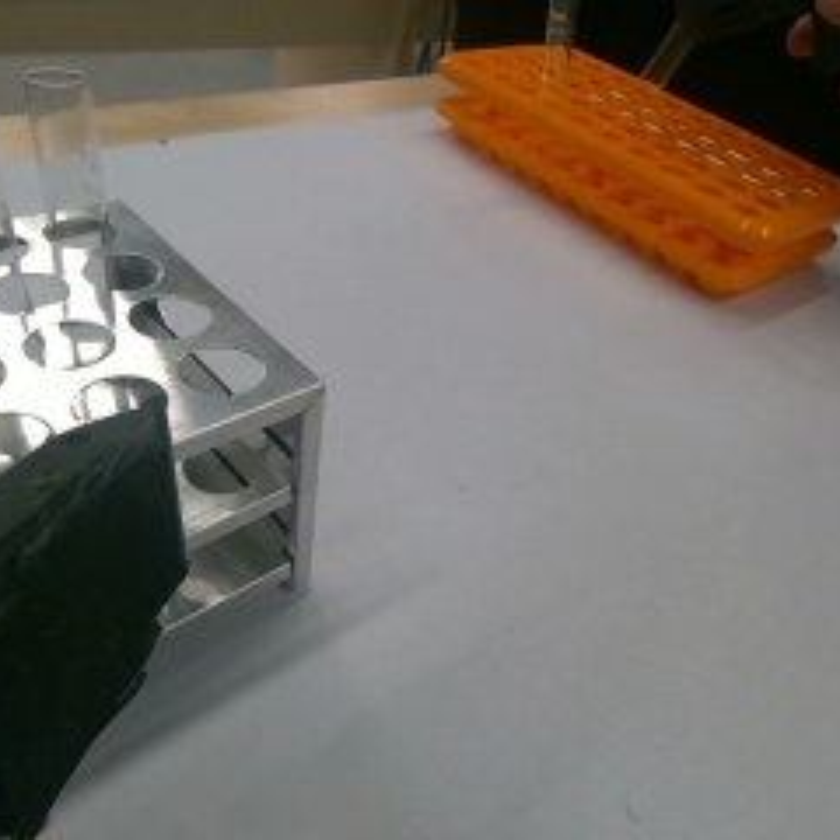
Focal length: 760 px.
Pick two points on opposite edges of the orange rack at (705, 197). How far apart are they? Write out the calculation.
True span ≈ 24.8 cm
Edges: (443, 63), (812, 255)
Span in pixels = √((812 − 443)² + (255 − 63)²) = 416 px
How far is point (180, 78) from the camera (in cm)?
185.9
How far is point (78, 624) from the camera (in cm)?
6.9
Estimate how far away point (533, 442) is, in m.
0.284
